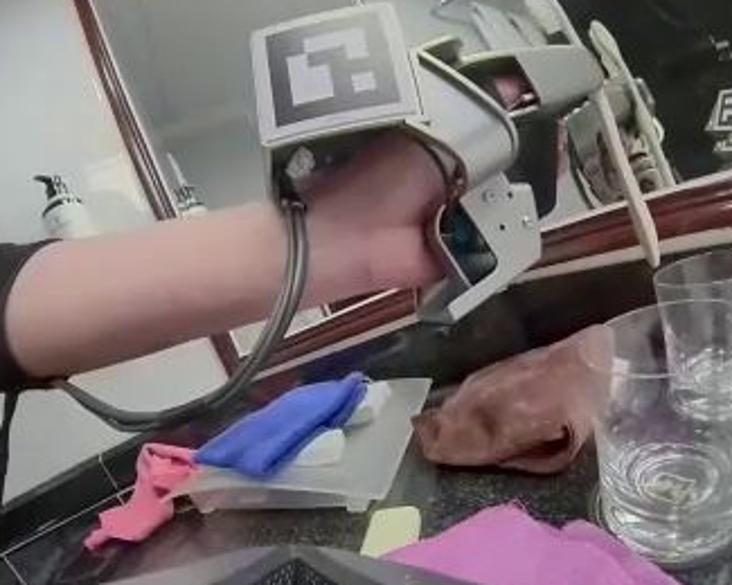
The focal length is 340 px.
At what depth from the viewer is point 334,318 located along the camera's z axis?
1.385 feet

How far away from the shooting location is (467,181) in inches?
5.83

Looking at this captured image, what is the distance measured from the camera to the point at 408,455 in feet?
0.861

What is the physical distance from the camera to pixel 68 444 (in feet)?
1.102

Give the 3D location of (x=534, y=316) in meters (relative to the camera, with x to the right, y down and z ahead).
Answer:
(0.174, 0.019, 0.346)

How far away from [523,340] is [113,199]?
1.914 ft

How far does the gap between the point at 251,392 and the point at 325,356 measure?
14.0cm

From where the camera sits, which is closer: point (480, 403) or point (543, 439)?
point (543, 439)

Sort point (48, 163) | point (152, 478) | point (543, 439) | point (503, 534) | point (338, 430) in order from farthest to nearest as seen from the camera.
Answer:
point (48, 163)
point (152, 478)
point (338, 430)
point (543, 439)
point (503, 534)

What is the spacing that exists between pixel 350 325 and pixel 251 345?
16.7 cm

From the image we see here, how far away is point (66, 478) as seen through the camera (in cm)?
31.7

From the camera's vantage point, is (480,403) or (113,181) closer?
(480,403)

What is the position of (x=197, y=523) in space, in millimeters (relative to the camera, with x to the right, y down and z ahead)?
(-169, 232, 266)

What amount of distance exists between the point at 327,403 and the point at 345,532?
116mm

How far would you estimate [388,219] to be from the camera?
0.168 meters

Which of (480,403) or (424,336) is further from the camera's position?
(424,336)

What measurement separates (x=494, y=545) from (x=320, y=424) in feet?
0.583

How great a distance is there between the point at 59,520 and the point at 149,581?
1.698ft

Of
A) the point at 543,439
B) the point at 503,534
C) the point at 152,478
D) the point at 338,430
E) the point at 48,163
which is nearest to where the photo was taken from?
the point at 503,534

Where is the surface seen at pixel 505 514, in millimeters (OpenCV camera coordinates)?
(71, 101, 138)

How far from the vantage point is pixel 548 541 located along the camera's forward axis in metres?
0.115

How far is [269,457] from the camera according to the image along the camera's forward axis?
0.737 ft

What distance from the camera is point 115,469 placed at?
0.356 meters
